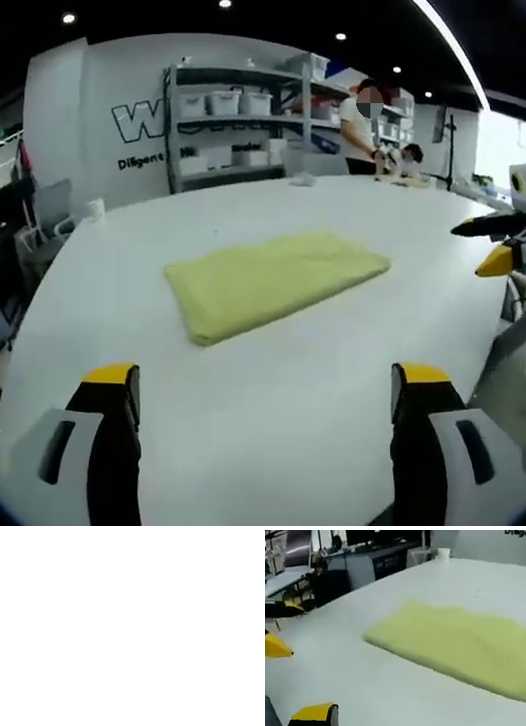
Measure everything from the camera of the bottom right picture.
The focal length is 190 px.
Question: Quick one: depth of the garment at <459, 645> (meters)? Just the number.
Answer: 0.339

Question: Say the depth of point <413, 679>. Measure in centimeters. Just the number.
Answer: 29.6

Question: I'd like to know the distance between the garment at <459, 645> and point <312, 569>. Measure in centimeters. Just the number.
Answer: 64.9

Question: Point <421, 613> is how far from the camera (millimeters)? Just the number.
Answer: 493

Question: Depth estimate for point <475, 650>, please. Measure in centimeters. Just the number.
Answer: 31.6

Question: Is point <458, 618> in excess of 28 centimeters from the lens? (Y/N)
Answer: Y

